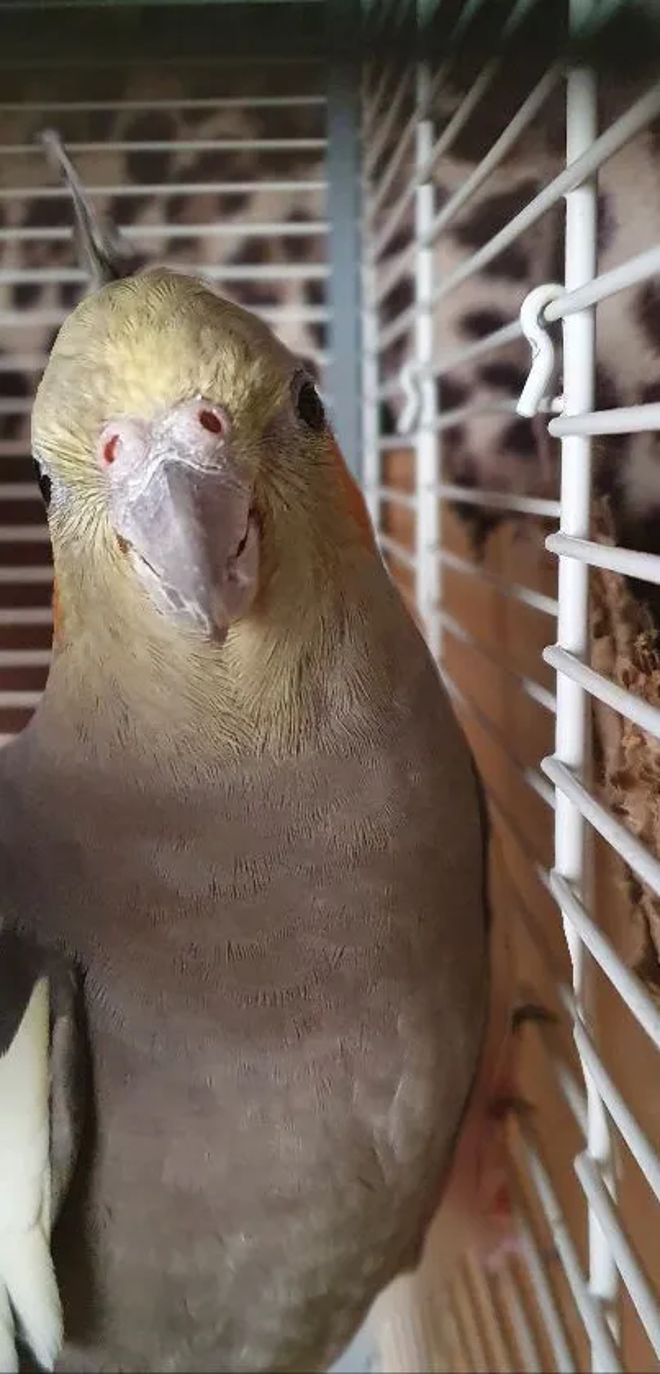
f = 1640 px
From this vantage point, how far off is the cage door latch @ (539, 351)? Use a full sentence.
The camera sees the cage door latch @ (539, 351) at a depth of 10.6 in.
